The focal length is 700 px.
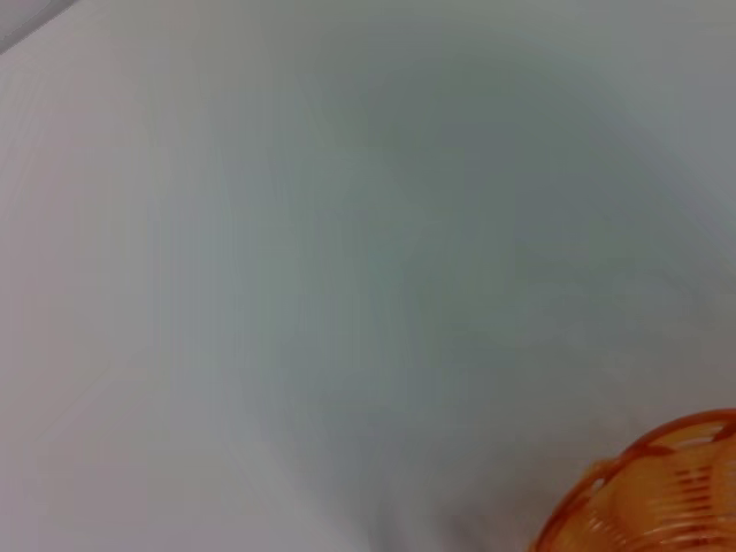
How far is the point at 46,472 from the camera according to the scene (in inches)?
8.12

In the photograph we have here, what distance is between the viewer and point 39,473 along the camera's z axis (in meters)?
0.206

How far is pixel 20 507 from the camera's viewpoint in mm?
202

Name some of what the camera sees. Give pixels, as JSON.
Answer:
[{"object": "basket", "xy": [656, 493]}]
